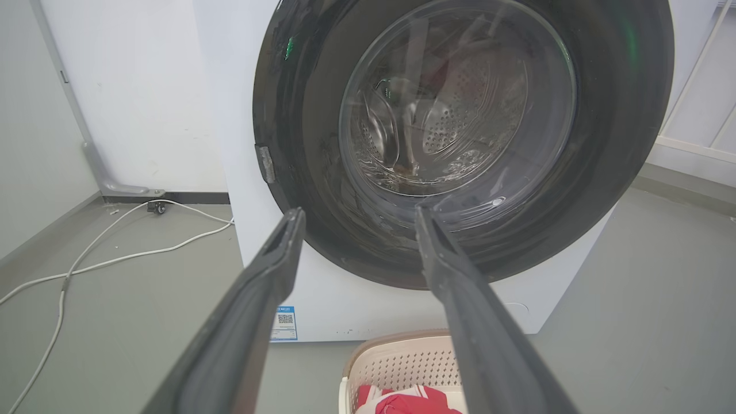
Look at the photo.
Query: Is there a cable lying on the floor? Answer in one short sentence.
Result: Yes, a white cable is lying on the floor.
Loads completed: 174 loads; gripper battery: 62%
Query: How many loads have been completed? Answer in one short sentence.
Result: 174 loads have been completed.
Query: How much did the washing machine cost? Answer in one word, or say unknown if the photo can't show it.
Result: Unknown
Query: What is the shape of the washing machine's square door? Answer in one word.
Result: Round
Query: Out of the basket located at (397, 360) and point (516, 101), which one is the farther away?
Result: The basket located at (397, 360) lies farther out.
